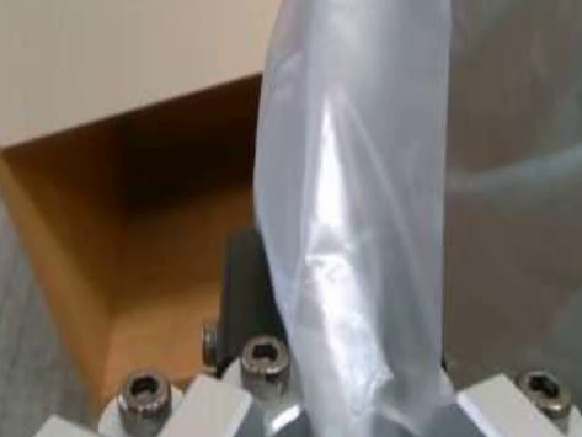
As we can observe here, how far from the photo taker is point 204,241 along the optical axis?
0.62m

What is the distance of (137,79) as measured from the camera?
1.239ft

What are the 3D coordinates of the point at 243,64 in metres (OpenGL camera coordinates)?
(-0.031, 0.074, -0.382)

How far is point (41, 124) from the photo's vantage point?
38.5 cm

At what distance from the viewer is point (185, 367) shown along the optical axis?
52.9 cm

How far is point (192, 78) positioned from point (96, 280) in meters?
0.23

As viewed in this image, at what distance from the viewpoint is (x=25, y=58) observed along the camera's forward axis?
14.24 inches

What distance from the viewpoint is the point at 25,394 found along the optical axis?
63.5 centimetres

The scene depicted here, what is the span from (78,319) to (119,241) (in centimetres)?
14.8

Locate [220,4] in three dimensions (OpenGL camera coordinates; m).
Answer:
(-0.043, 0.098, -0.361)

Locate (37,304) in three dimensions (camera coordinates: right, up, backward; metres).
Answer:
(-0.311, -0.079, -0.718)

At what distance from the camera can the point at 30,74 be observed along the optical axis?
36.7 cm

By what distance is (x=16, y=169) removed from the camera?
1.355ft

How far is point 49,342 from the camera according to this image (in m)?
0.67

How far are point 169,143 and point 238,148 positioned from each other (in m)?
0.09
